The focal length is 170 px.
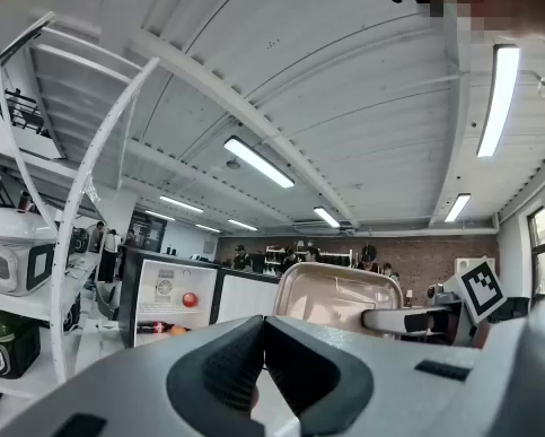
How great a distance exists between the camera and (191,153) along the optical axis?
8.777 feet

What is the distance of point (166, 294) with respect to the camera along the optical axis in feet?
2.557

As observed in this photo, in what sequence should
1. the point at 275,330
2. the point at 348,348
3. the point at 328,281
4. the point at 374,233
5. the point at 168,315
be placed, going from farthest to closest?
the point at 374,233 → the point at 168,315 → the point at 328,281 → the point at 275,330 → the point at 348,348

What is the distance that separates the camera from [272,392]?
451 millimetres

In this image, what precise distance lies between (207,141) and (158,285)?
226.4 centimetres

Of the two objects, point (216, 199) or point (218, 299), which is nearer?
point (218, 299)

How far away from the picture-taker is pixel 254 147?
2407mm

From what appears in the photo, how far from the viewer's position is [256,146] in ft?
7.770

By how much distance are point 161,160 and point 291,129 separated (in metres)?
2.334

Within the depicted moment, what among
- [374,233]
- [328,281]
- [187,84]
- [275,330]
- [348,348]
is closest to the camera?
[348,348]

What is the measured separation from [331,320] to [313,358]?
16.8 centimetres

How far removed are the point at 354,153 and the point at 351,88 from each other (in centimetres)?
98.5

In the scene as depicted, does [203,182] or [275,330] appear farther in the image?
[203,182]

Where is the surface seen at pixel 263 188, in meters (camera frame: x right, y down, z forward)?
(-0.193, -0.668, 3.696)

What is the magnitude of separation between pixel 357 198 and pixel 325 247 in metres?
1.999

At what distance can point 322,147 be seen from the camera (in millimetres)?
2216

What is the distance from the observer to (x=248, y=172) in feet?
10.272

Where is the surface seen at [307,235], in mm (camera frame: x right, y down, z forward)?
(1105, 525, 5303)

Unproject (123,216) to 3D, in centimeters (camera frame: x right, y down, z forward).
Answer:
(-432.6, -15.2, 395.0)

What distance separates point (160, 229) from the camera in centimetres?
445.6

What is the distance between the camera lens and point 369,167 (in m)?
2.400

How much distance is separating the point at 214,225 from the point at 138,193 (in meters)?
2.551

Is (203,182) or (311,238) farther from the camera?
(311,238)
